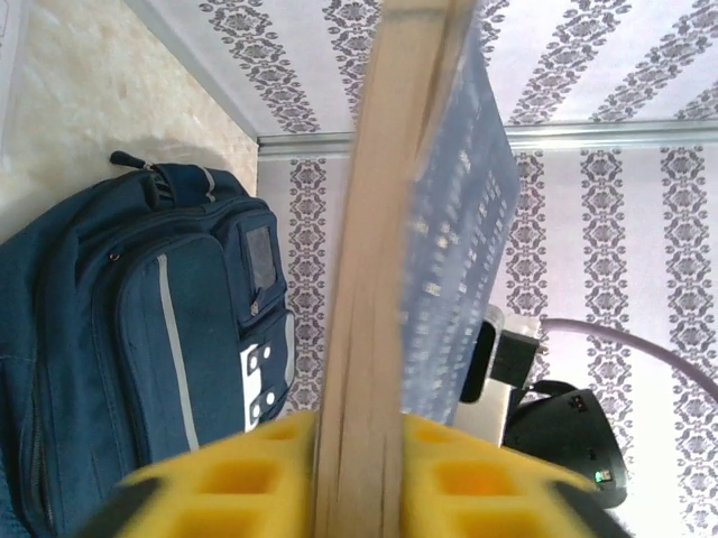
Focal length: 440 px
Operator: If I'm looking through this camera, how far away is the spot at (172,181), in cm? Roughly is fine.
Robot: 42 cm
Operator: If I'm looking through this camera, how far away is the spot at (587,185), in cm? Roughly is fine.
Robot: 78 cm
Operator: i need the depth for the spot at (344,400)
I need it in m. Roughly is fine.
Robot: 0.07 m
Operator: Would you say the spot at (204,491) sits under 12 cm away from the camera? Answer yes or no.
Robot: yes
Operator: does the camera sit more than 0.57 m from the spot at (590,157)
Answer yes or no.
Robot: yes
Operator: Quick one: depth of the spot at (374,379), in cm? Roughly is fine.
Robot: 7 cm
